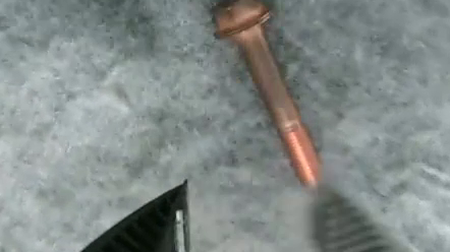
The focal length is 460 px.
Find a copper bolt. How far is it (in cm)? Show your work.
Location: (269, 81)
Edges: (229, 0), (317, 152)
Apparent span = √((317 - 229)² + (152 - 0)²) = 176 px
True span ≈ 6.4 cm
Distance from the camera = focal length × true span / apparent span = 460 × 6.4 / 176 = 16.7 cm
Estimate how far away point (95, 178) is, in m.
0.165
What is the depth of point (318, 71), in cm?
16.4
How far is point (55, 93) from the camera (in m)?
0.156
